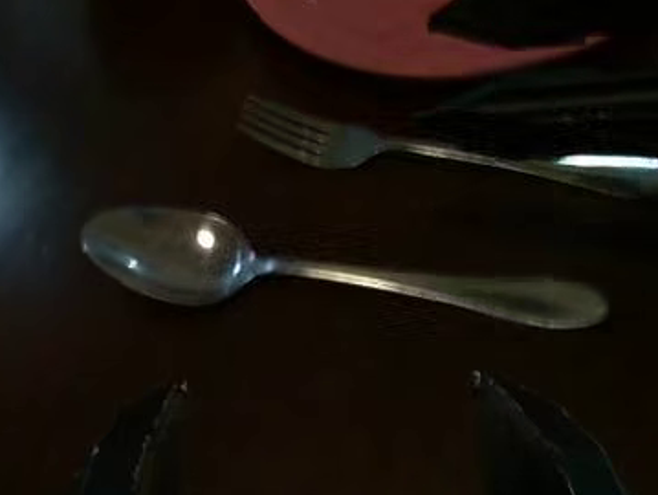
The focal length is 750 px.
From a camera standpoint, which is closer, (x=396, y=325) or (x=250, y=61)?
(x=396, y=325)

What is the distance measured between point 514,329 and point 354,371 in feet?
0.177

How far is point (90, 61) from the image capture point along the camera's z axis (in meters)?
0.349

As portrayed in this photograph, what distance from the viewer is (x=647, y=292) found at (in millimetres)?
254

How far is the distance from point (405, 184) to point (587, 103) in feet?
0.267

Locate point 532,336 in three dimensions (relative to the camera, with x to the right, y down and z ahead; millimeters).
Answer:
(65, 29, 247)

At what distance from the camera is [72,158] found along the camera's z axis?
316 mm

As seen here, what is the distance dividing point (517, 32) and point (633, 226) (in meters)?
0.078

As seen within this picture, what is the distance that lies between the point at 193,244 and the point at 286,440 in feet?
0.267

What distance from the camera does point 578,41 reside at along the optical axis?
0.884ft

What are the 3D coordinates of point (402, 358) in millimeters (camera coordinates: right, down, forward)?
(24, 37, 245)

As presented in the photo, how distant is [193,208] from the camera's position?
11.52 inches

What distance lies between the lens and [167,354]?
0.256m

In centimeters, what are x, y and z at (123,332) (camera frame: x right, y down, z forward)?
(-7.4, 3.1, 26.4)

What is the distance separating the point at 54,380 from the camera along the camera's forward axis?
257 millimetres

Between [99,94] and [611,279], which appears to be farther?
[99,94]

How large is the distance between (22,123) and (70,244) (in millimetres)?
77

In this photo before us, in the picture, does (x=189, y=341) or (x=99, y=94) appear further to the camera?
(x=99, y=94)

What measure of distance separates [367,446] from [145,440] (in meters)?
0.153

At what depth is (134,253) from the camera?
10.64 inches

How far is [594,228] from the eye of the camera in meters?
0.269
